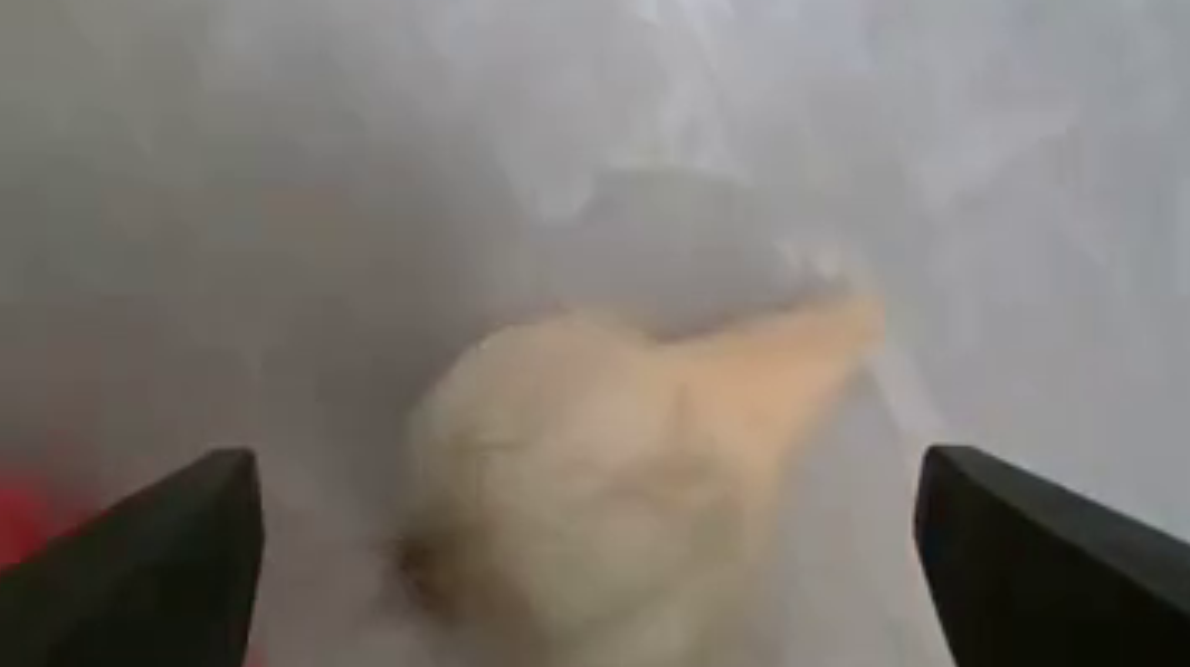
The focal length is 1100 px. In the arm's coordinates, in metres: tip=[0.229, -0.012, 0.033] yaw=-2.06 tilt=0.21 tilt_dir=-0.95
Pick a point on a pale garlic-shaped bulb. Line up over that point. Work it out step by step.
Pale garlic-shaped bulb: at (618, 484)
Spot straight below the gripper: (527, 396)
Gap right in the picture ≈ 0.013 m
Gap up in the picture ≈ -0.012 m
Picture right, in the arm's axes = (cos(yaw), sin(yaw)) = (cos(-2.06), sin(-2.06)) = (-0.470, -0.883)
Picture up, in the arm's axes = (-sin(yaw), cos(yaw)) = (0.883, -0.470)
Move = gap right · picture right + gap up · picture up = 0.013 · (-0.470, -0.883) + (-0.012) · (0.883, -0.470) = (-0.017, -0.006) m
Goal = tip + move = (0.229, -0.012) + (-0.017, -0.006) = (0.212, -0.018) m
Distance to move = √((-0.017)² + (-0.006)²) = 0.018 m
Lined up to begin with (within 0.02 m)? 0.018 < 0.02, so yes
